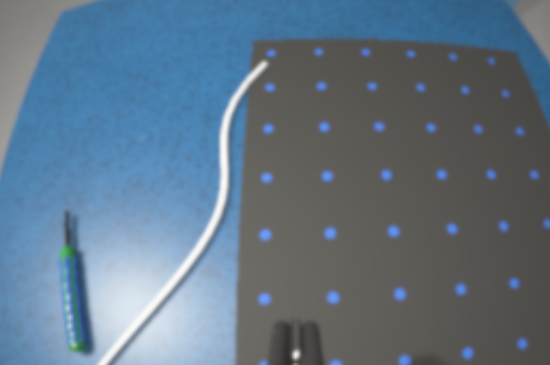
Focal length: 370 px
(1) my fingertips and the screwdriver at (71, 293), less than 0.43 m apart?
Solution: yes
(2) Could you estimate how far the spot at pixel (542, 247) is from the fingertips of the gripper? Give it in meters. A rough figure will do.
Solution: 0.22 m
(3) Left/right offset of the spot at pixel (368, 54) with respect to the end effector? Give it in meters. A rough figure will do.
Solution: 0.07 m to the right
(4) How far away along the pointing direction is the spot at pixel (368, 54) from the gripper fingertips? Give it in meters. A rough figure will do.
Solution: 0.21 m
